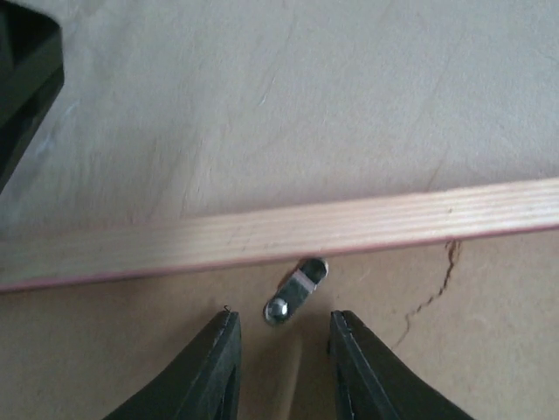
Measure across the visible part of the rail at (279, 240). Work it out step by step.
True size ≈ 1.5 cm
Opposite edges: (276, 209), (282, 259)
Size in the image = √((282 − 276)² + (259 − 209)²) = 50 px
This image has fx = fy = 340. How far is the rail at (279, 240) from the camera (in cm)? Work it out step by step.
Depth = focal length × true size / size in the image = 340 × 1.5 / 50 = 10.2 cm
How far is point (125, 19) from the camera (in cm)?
14.1
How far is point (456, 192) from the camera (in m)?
0.102
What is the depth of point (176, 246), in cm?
9.9
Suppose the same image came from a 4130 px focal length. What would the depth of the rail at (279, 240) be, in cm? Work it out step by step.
Depth = focal length × true size / size in the image = 4130 × 1.5 / 50 = 123.9 cm
